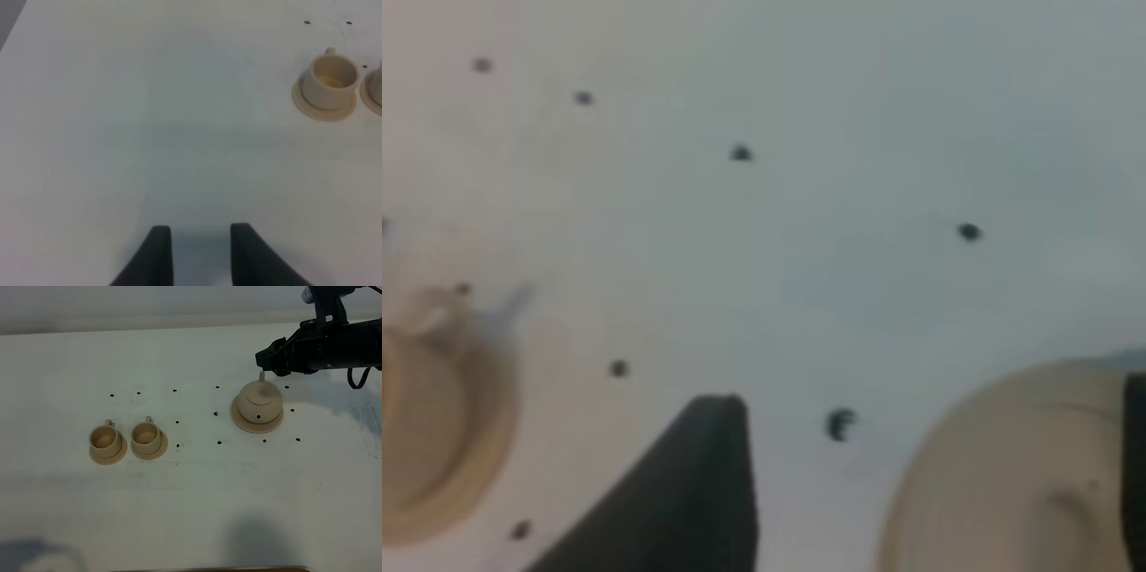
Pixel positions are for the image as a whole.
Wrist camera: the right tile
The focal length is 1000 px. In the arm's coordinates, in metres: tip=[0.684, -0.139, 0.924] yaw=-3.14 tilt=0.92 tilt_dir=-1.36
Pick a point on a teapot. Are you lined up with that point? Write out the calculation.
Teapot: pixel (1019, 488)
Where the gripper would land if lowered straight down: (1019, 553)
Error right in the picture ≈ 0.001 m
Error up in the picture ≈ 0.013 m
Picture right, in the arm's axes = (cos(yaw), sin(yaw)) = (cos(-3.14), sin(-3.14)) = (-1.000, -0.002)
Picture up, in the arm's axes = (-sin(yaw), cos(yaw)) = (0.002, -1.000)
Move = error right · picture right + error up · picture up = 0.001 · (-1.000, -0.002) + 0.013 · (0.002, -1.000) = (-0.001, -0.013) m
Target = tip + move = (0.684, -0.139) + (-0.001, -0.013) = (0.683, -0.152) m
Distance to move = √((-0.001)² + (-0.013)²) = 0.013 m
Lined up (within 0.02 m)? 0.013 < 0.02, so yes
